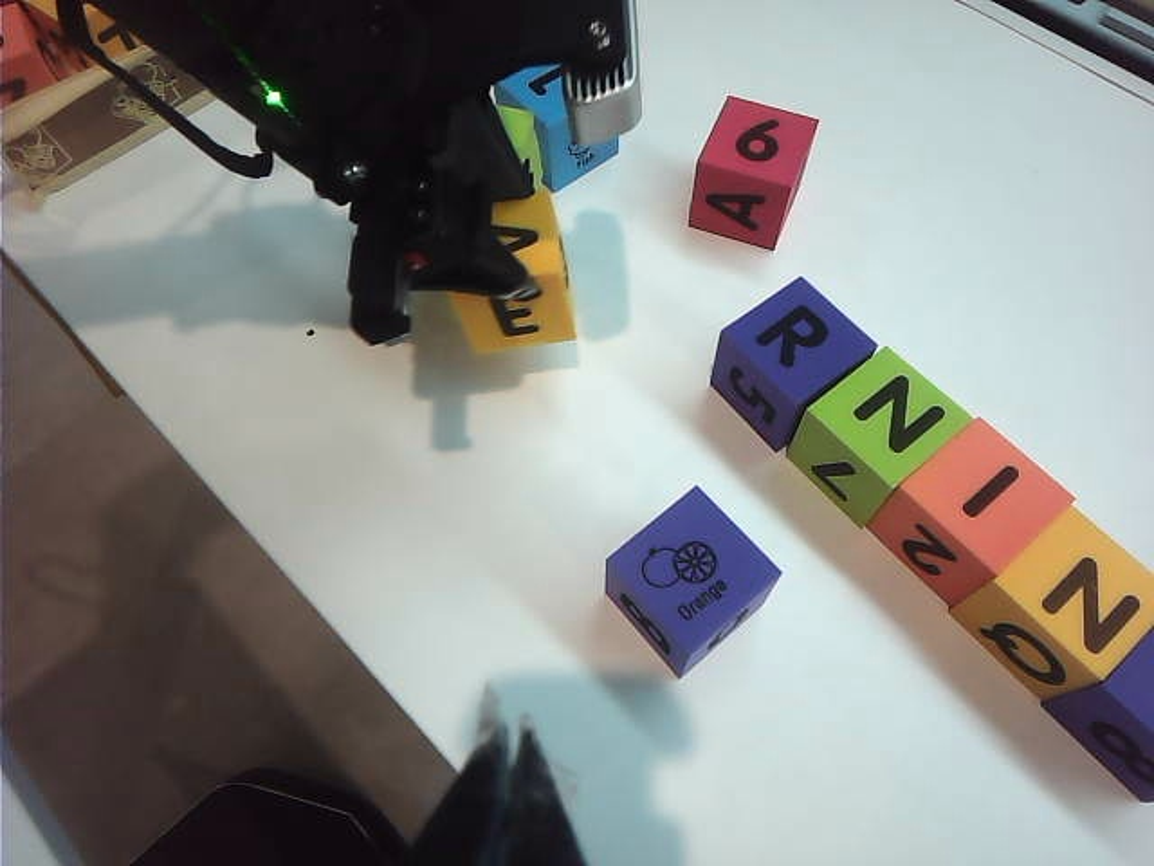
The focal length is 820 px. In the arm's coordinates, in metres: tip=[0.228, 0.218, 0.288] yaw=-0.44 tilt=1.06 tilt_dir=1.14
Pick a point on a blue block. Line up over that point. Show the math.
Blue block: at (534, 89)
Going straight down, the gripper lands at: (579, 850)
Gap right in the picture ≈ -0.033 m
Gap up in the picture ≈ 0.368 m
Picture right, in the arm's axes = (cos(yaw), sin(yaw)) = (cos(-0.44), sin(-0.44)) = (0.905, -0.426)
Picture up, in the arm's axes = (-sin(yaw), cos(yaw)) = (0.426, 0.905)
Move = gap right × picture right + gap up × picture up = -0.033 × (0.905, -0.426) + 0.368 × (0.426, 0.905) = (0.127, 0.347) m
Target = tip + move = (0.228, 0.218) + (0.127, 0.347) = (0.355, 0.565) m
Length of the move = √(0.127² + 0.347²) = 0.370 m
Already lined up (within 0.02 m)? 0.370 ≥ 0.02, so no
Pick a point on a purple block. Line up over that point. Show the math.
Purple block: at (790, 347)
Going straight down, the gripper lands at: (579, 850)
Gap right in the picture ≈ 0.092 m
Gap up in the picture ≈ 0.203 m
Picture right, in the arm's axes = (cos(yaw), sin(yaw)) = (cos(-0.44), sin(-0.44)) = (0.905, -0.426)
Picture up, in the arm's axes = (-sin(yaw), cos(yaw)) = (0.426, 0.905)
Move = gap right × picture right + gap up × picture up = 0.092 × (0.905, -0.426) + 0.203 × (0.426, 0.905) = (0.170, 0.145) m
Target = tip + move = (0.228, 0.218) + (0.170, 0.145) = (0.398, 0.363) m
Length of the move = √(0.170² + 0.145²) = 0.223 m
Already lined up (within 0.02 m)? 0.223 ≥ 0.02, so no
